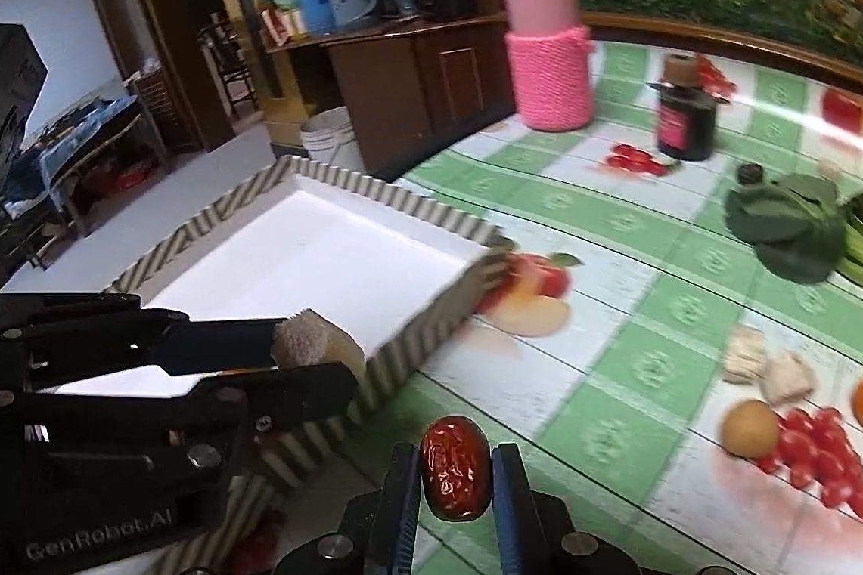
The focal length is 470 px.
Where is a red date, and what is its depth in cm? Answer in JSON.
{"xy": [455, 477], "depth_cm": 11.4}
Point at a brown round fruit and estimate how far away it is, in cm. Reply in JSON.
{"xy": [750, 428], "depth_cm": 16.5}
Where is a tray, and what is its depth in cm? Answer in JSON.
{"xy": [319, 264], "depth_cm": 31.3}
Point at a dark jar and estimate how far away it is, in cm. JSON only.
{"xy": [686, 112], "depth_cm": 32.5}
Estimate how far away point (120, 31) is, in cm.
286.3
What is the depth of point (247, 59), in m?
1.843
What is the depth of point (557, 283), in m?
0.273
